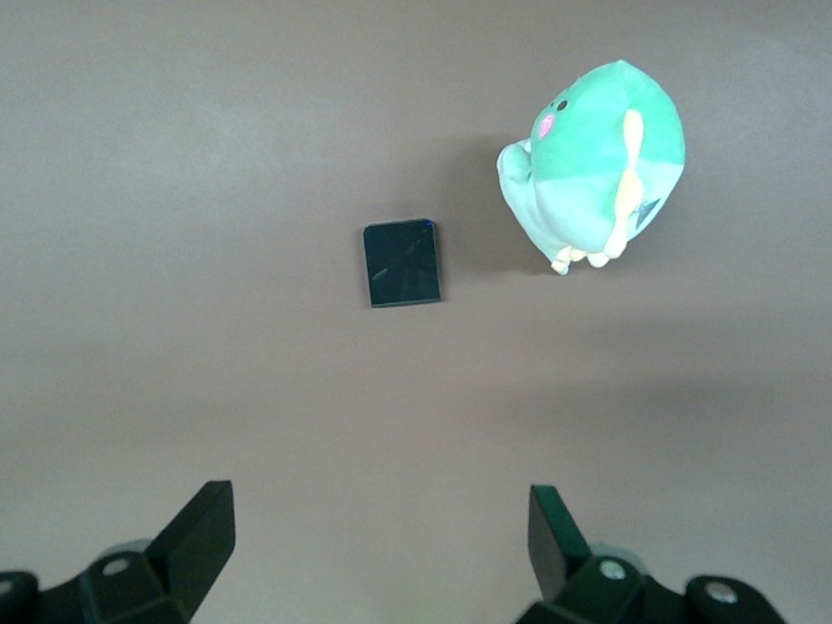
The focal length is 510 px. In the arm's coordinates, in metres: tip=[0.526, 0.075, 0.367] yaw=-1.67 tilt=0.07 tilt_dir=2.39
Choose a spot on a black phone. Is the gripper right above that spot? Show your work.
Black phone: pixel (399, 247)
Where the gripper would land: (419, 311)
Offset right in the image ≈ -0.019 m
Offset up in the image ≈ 0.067 m
Image right, in the arm's axes = (cos(yaw), sin(yaw)) = (cos(-1.67), sin(-1.67)) = (-0.099, -0.995)
Image up, in the arm's axes = (-sin(yaw), cos(yaw)) = (0.995, -0.099)
Move = offset right × image right + offset up × image up = -0.019 × (-0.099, -0.995) + 0.067 × (0.995, -0.099) = (0.069, 0.012) m
New position = tip + move = (0.526, 0.075) + (0.069, 0.012) = (0.595, 0.087) m
Length of the move = √(0.069² + 0.012²) = 0.070 m
Lined up (within 0.02 m)? 0.070 ≥ 0.02, so no
